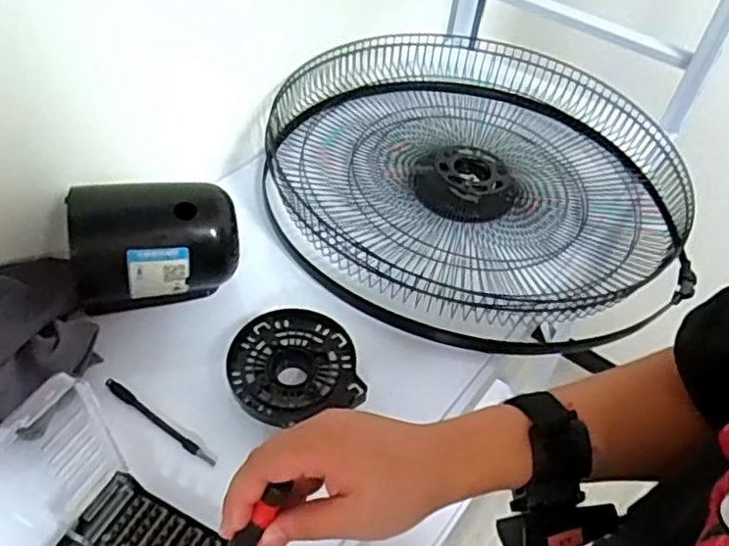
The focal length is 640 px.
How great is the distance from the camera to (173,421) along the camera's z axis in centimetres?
55.6

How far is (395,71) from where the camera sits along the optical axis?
91.1 cm

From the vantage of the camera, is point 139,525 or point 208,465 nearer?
point 139,525

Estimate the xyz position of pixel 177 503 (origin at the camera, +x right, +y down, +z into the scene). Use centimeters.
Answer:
(-14.6, 18.0, 50.2)

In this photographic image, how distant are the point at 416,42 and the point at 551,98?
0.222m

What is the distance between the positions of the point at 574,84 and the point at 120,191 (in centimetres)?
66.0

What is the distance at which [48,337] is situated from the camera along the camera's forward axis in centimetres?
55.1

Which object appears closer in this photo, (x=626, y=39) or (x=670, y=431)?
(x=670, y=431)

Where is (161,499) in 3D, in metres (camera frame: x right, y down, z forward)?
(-0.158, 0.176, 0.499)

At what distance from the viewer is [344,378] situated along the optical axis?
0.574 meters

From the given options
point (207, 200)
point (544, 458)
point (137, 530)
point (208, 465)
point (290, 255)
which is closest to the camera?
point (544, 458)

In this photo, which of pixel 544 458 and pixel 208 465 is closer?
pixel 544 458

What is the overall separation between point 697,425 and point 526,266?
13.30 inches

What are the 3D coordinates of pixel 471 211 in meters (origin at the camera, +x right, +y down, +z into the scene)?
(0.127, -0.074, 0.761)

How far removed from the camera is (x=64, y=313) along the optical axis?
1.882ft

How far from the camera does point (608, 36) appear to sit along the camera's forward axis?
3.060ft

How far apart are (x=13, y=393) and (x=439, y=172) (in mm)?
505

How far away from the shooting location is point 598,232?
75.8 centimetres

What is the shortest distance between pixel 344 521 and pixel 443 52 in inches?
29.10

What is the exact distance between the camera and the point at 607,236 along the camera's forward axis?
2.476 feet

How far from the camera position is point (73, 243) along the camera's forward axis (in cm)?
56.5

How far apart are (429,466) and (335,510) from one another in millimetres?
59

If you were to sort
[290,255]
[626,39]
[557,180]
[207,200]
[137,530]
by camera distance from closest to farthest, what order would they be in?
[137,530] → [207,200] → [290,255] → [557,180] → [626,39]
